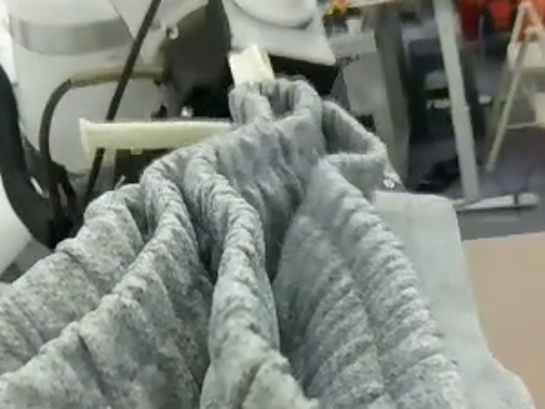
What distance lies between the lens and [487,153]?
2.586 meters

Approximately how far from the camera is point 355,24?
2.224m

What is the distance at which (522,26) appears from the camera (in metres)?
2.666

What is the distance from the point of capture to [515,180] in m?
2.476

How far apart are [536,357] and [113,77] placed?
48.1 centimetres

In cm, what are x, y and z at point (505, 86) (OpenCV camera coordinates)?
(95.1, -50.1, 257.7)

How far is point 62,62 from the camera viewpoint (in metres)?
0.343

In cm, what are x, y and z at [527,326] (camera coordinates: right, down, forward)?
(26.5, 12.1, 64.2)

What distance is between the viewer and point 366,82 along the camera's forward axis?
8.372 ft

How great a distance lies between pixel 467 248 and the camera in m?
0.782

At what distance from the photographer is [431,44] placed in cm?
295.1

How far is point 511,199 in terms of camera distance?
2.338m

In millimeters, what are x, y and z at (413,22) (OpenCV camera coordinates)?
(664, -873, 3028)
